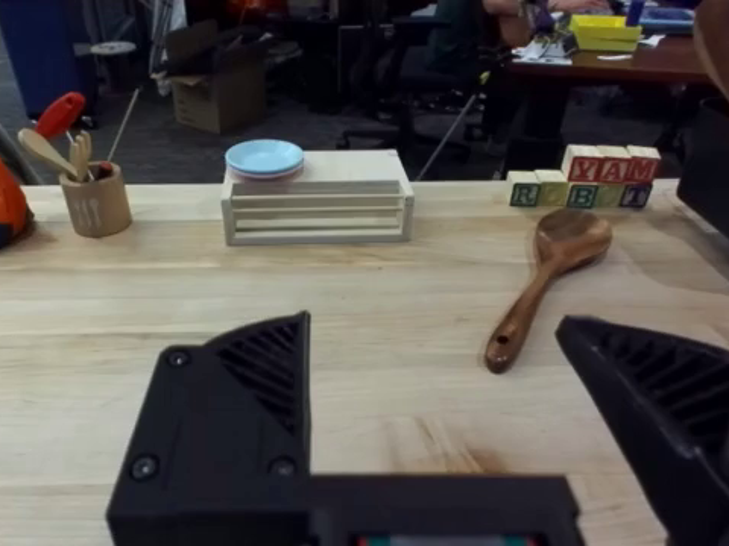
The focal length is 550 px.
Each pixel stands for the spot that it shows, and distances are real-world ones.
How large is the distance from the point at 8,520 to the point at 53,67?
3.32 m

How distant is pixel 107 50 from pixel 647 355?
3902 mm

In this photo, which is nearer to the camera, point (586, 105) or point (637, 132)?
point (637, 132)

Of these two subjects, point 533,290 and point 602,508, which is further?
point 533,290

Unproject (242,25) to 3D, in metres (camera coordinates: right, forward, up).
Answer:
(-0.721, 3.216, 1.460)

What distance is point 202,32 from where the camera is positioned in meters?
2.86

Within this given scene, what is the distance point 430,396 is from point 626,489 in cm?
12.8

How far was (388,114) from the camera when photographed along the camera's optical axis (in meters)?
3.15

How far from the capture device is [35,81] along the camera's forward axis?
9.739 feet

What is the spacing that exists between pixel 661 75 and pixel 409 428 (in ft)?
5.00

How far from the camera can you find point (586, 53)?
164.9cm

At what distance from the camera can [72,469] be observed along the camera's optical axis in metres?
0.33

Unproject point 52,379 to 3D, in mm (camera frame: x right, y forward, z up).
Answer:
(-229, 386, -79)

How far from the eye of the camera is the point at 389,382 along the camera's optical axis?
406 millimetres

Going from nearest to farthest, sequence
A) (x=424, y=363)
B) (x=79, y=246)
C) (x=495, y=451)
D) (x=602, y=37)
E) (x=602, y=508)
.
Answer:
(x=602, y=508)
(x=495, y=451)
(x=424, y=363)
(x=79, y=246)
(x=602, y=37)

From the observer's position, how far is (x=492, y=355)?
418 mm

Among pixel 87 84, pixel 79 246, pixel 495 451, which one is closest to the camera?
pixel 495 451

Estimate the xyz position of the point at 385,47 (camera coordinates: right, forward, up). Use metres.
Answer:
(0.084, 2.412, 0.971)

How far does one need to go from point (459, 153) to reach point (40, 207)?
2570mm

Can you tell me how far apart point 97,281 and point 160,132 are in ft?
9.64

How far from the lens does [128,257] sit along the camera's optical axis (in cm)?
52.0

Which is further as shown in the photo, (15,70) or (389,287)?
(15,70)

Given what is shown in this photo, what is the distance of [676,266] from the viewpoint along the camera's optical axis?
555 mm
